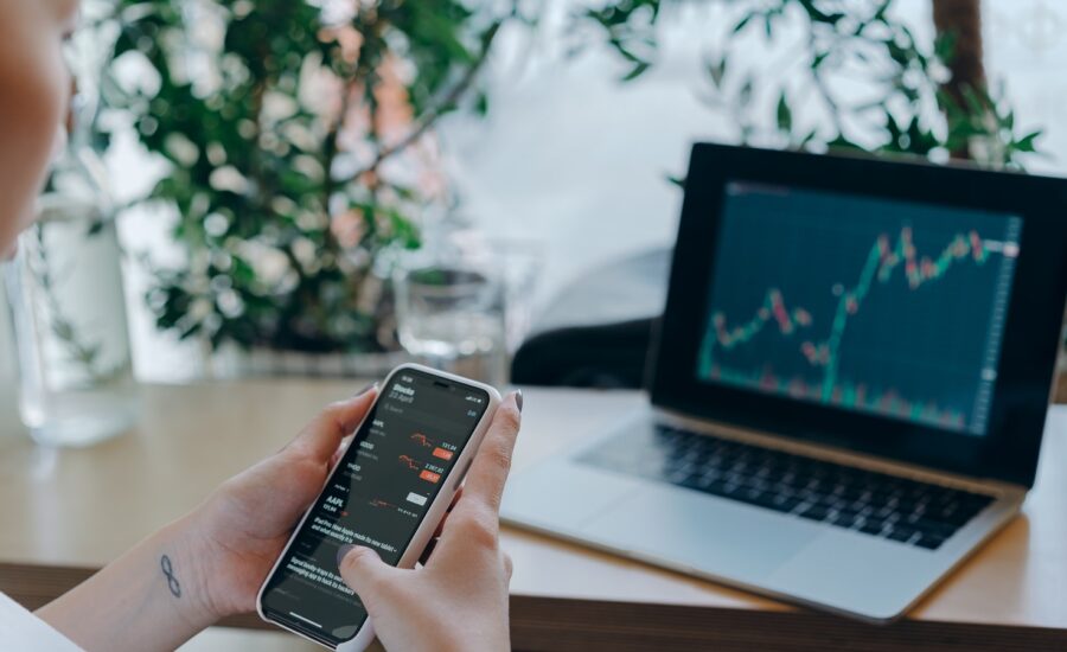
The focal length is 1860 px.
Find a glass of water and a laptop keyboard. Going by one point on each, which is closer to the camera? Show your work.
Glass of water: at (454, 318), depth ≈ 131.4 cm
Laptop keyboard: at (796, 486), depth ≈ 116.5 cm
Compare the depths: 116.5 < 131.4
Answer: laptop keyboard
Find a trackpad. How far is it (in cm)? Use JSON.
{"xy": [702, 531], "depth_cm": 110.8}
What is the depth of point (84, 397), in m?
1.299
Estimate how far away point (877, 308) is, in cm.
119.4
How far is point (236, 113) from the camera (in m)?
1.495
